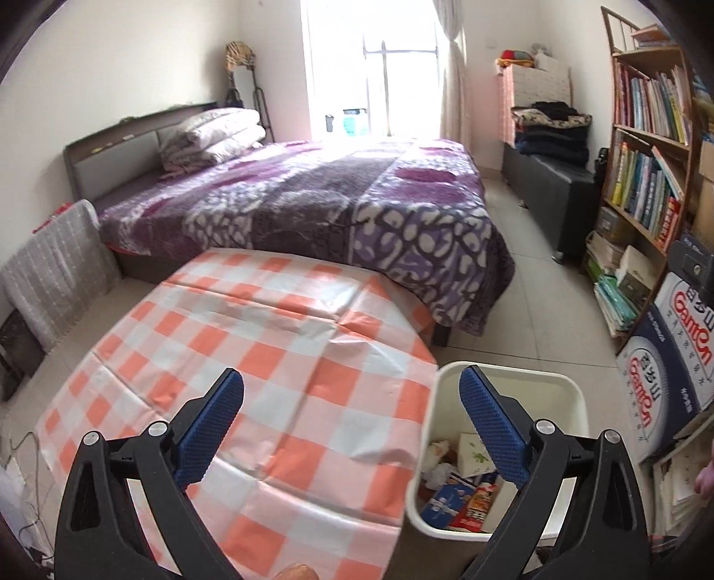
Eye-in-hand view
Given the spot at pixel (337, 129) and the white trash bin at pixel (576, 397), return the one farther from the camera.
spot at pixel (337, 129)
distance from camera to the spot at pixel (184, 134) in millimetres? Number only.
1269
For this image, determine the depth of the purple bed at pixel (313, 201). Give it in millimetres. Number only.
598
